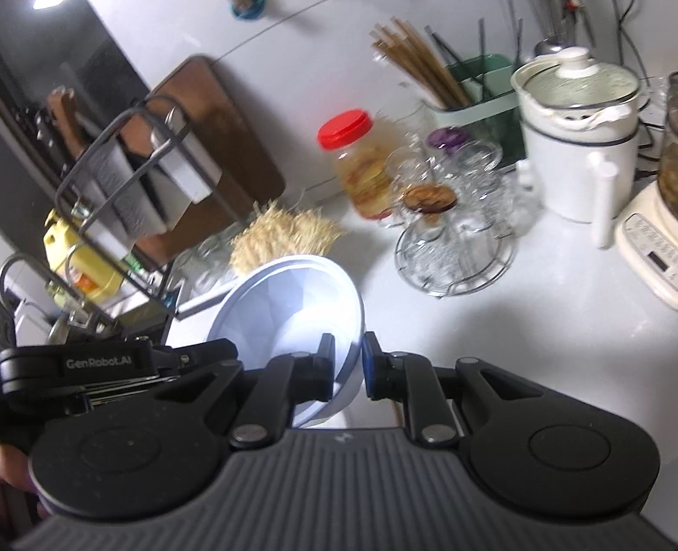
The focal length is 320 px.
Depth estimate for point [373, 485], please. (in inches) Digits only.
1.7
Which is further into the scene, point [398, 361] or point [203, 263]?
point [203, 263]
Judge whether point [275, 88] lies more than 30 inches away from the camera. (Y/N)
N
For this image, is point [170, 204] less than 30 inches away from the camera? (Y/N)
Y
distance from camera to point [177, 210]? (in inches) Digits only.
18.5
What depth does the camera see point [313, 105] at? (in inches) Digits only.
19.1
